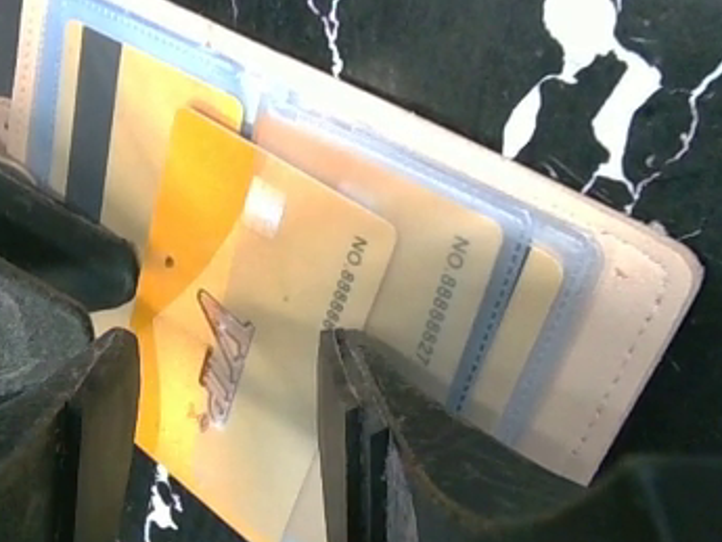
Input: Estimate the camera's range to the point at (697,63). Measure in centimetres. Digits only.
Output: 12.0
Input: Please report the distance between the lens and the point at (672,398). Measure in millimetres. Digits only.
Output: 134
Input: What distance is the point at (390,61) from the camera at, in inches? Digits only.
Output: 5.7
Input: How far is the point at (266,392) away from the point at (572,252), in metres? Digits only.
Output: 0.071
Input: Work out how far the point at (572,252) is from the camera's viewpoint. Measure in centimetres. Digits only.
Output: 13.4
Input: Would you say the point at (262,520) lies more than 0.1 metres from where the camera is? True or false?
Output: True.
